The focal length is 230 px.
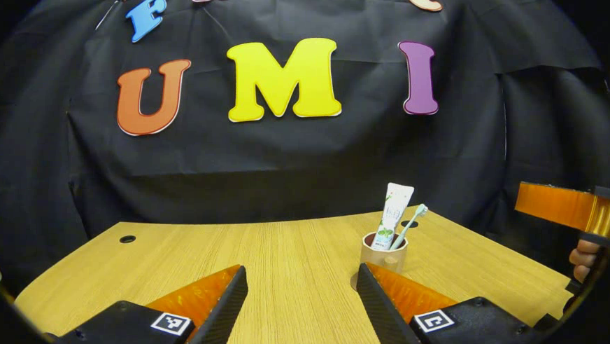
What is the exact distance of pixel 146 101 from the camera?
20.08 inches

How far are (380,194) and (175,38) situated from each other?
2.760 ft

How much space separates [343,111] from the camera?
1.862 feet

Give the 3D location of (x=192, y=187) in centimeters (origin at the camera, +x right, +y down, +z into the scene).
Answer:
(-31.0, 4.7, 56.1)

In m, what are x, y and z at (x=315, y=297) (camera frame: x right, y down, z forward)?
(0.018, 0.231, 0.311)

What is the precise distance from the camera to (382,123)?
23.11 inches

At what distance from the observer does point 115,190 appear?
0.507 metres

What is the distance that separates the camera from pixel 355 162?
0.608m

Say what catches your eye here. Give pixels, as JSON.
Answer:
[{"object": "cup", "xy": [384, 255]}]

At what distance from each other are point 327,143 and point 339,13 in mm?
474

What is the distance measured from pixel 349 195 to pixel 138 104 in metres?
0.705

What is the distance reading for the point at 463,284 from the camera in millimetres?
278

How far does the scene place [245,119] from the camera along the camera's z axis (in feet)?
1.797

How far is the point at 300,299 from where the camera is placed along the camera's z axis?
1.004 feet

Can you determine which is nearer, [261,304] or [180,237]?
[261,304]

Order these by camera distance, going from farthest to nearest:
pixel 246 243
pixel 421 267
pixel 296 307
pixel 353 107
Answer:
pixel 353 107 → pixel 246 243 → pixel 421 267 → pixel 296 307

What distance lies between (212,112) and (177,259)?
0.431 metres

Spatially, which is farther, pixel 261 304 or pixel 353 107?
pixel 353 107
